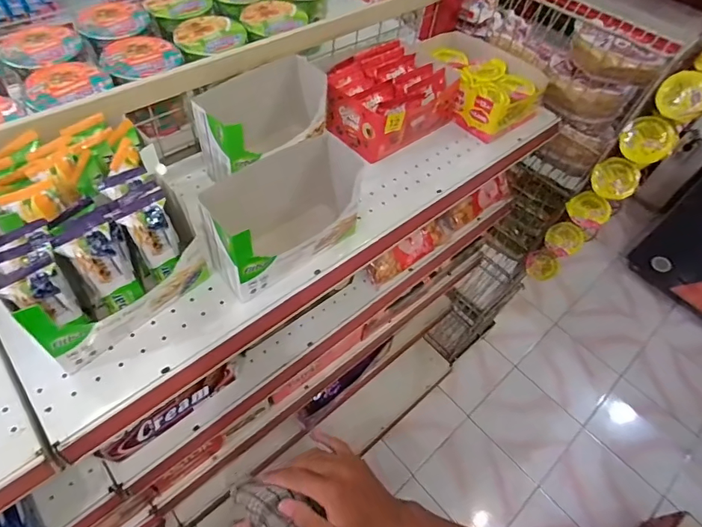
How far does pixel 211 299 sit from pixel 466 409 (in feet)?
4.233

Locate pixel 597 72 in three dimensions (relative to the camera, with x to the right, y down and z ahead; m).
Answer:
(0.421, -0.325, 0.767)

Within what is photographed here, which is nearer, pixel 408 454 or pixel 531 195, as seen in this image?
pixel 531 195

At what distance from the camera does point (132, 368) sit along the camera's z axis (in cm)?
45.8

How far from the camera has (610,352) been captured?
176.0 centimetres

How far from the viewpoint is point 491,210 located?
917mm

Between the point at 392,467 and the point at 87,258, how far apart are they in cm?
129.3

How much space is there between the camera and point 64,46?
60.2cm

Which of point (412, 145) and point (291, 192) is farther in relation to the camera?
point (412, 145)

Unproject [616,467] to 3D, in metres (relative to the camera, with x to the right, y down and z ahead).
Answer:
(0.891, 0.686, 1.514)

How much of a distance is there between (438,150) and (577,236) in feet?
1.434

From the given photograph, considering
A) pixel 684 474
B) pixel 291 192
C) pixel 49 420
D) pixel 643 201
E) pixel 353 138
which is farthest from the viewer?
pixel 643 201

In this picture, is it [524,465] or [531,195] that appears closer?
[531,195]

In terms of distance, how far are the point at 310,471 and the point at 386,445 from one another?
43.17 inches

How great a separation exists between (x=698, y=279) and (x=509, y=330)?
81.6 centimetres

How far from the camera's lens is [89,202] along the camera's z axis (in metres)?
0.424

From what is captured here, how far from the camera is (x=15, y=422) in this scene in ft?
1.357

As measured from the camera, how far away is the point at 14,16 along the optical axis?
52.66 inches

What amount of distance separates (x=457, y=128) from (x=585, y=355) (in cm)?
138.8

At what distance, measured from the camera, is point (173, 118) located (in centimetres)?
68.2

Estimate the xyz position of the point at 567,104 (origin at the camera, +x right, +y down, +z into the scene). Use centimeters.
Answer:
(40.8, -29.9, 84.4)

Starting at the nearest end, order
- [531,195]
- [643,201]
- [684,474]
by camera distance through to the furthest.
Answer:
[531,195] < [684,474] < [643,201]

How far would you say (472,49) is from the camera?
2.854 feet
